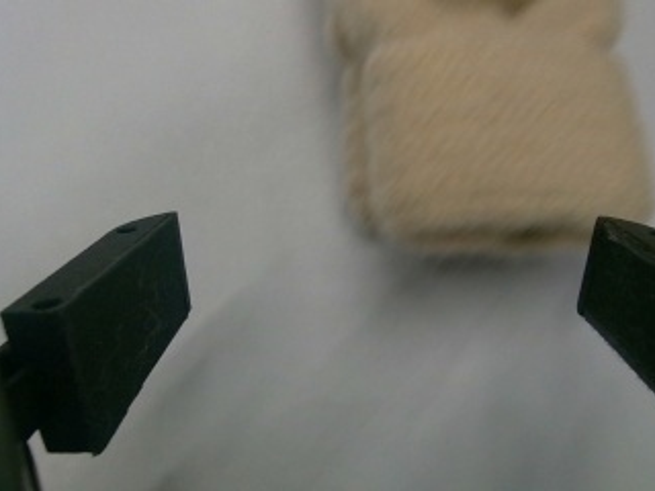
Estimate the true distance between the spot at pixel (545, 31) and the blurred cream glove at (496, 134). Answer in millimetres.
39 millimetres
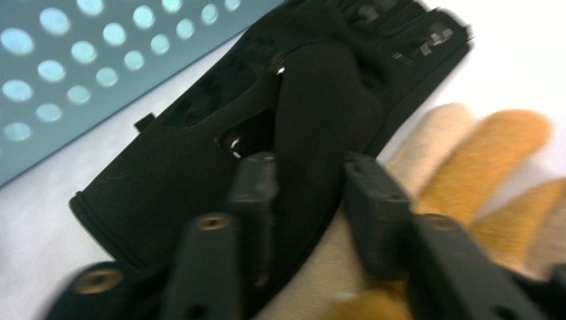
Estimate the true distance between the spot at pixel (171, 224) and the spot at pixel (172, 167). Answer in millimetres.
20 millimetres
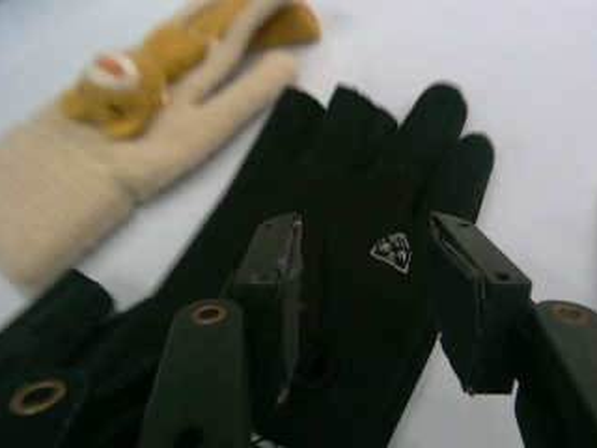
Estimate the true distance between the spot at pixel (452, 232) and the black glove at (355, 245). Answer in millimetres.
75 millimetres
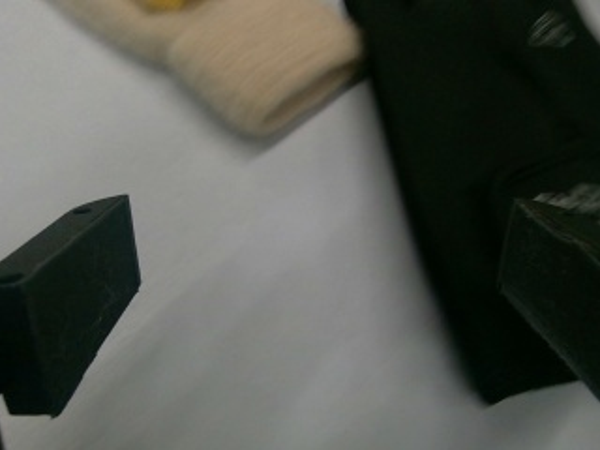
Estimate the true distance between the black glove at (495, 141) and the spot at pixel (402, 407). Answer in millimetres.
93 millimetres
